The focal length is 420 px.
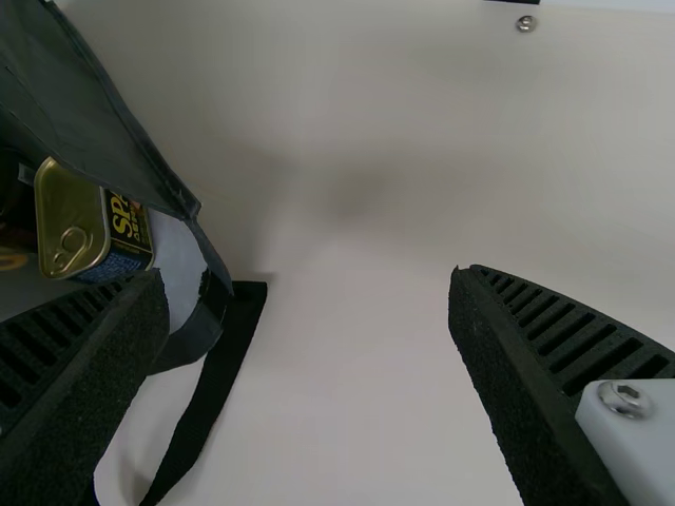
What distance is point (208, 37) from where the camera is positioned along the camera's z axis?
361 mm

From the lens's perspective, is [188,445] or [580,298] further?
[188,445]

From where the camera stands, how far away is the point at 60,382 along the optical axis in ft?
0.23

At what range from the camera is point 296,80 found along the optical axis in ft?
1.06

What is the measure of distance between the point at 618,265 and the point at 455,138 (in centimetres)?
12.4

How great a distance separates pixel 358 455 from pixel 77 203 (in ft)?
0.81

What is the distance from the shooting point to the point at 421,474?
0.741ft

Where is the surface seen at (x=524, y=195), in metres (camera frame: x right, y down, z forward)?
(0.115, -0.035, 0.255)

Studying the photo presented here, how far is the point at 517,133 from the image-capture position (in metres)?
0.27

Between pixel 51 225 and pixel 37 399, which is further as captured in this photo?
pixel 51 225

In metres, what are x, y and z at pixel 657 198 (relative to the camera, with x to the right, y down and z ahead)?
(0.184, -0.031, 0.236)

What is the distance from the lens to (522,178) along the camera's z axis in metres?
0.26

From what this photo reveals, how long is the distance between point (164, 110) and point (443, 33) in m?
0.23

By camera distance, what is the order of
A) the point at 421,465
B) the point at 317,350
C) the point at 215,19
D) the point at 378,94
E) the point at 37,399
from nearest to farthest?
the point at 37,399, the point at 421,465, the point at 317,350, the point at 378,94, the point at 215,19

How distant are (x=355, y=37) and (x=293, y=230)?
16.3 cm

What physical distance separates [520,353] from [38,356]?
0.09 m

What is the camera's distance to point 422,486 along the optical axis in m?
0.22

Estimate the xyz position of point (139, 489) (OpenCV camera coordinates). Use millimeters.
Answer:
(-127, 152, 262)

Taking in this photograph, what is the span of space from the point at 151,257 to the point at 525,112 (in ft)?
0.93

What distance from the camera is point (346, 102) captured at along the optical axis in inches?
12.08

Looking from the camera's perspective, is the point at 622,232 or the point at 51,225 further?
the point at 51,225

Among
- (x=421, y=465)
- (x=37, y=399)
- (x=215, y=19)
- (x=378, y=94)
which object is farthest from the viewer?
(x=215, y=19)

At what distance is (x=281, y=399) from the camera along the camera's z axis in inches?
10.10
